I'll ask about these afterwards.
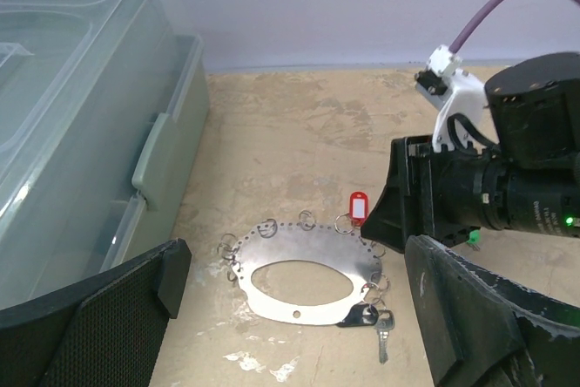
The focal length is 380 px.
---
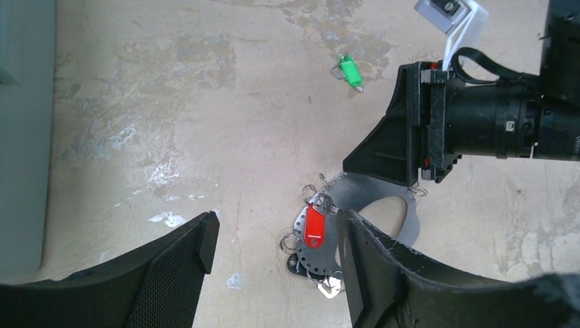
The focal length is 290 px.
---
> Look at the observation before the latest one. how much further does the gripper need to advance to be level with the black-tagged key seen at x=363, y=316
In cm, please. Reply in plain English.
7.6 centimetres forward.
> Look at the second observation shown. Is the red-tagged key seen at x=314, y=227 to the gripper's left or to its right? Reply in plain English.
The answer is right.
